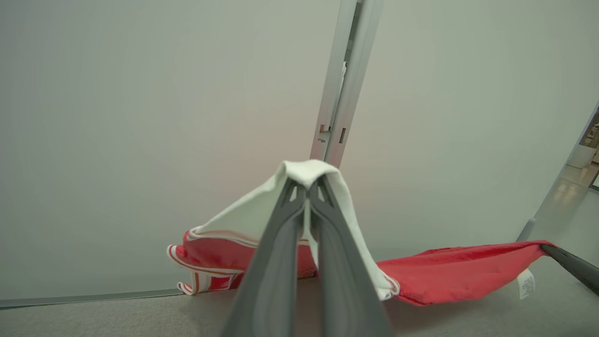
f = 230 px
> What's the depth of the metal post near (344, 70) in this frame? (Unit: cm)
It's 45.3 centimetres away.
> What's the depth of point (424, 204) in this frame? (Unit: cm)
It's 65.5 centimetres away.
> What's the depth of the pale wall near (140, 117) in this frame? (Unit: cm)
It's 37.6 centimetres away.
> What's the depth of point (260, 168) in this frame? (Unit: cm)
It's 47.2 centimetres away.
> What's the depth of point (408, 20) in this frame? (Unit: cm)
It's 44.5 centimetres away.
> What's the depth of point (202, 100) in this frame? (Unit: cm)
It's 39.4 centimetres away.
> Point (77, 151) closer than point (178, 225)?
yep
